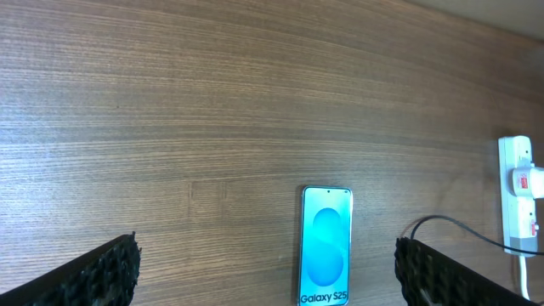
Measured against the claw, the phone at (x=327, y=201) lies right.
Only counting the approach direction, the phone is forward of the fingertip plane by 21 centimetres.
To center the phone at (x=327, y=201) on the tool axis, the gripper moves 7 centimetres right and 13 centimetres down.
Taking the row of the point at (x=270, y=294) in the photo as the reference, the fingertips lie above it.
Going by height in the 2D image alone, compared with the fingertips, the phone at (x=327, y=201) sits higher.
